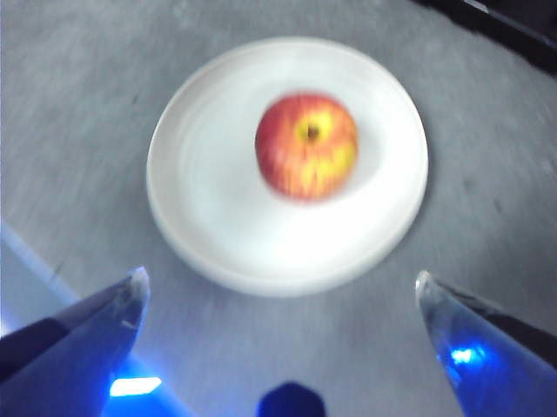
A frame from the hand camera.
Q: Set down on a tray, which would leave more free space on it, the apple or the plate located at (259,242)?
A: the apple
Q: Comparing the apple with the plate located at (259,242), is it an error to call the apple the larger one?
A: yes
